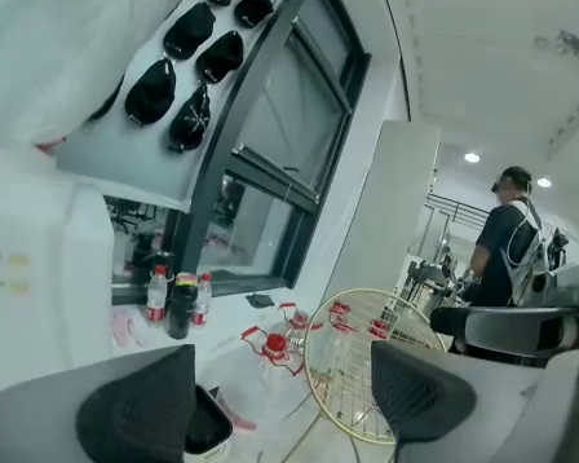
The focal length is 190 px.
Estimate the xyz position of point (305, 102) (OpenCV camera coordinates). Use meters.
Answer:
(0.102, -0.798, 1.108)

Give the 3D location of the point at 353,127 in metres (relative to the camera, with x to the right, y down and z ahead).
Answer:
(0.514, -0.847, 1.466)

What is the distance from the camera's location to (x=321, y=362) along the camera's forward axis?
2.722 ft

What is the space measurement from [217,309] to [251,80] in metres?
1.04

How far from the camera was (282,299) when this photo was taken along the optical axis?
128.7 cm

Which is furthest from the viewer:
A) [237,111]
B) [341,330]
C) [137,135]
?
[341,330]

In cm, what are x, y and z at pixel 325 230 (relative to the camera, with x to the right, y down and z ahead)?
(27.1, -0.7, 147.8)

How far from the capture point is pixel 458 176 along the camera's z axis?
7.299 feet

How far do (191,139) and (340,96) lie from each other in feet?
3.73

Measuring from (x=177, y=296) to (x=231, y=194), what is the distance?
653 millimetres

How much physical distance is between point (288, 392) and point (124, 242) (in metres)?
0.84

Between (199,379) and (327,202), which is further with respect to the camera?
(327,202)

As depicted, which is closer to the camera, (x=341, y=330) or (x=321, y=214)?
(x=341, y=330)

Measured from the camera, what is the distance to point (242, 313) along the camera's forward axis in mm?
912

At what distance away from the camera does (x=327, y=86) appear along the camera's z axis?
118.2 cm

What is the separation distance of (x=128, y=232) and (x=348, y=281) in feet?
4.33

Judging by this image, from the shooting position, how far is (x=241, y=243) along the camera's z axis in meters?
1.28

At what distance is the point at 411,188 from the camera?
1.19 m

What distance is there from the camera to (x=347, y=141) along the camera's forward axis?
4.862 feet

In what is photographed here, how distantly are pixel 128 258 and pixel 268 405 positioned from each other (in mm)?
788

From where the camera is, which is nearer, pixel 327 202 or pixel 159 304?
pixel 159 304

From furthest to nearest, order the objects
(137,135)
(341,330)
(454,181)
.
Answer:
(454,181), (341,330), (137,135)

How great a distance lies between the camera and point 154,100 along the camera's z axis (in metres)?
0.51
